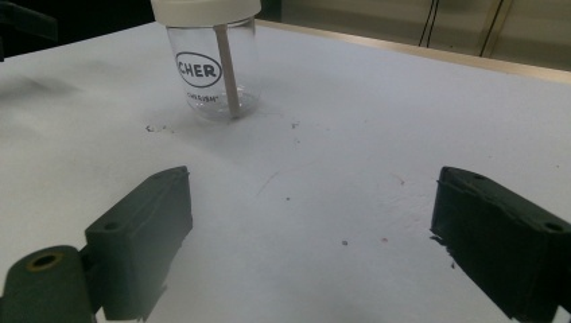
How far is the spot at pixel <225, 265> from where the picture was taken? 154 mm.
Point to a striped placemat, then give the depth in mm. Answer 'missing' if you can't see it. missing
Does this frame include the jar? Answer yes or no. Yes.
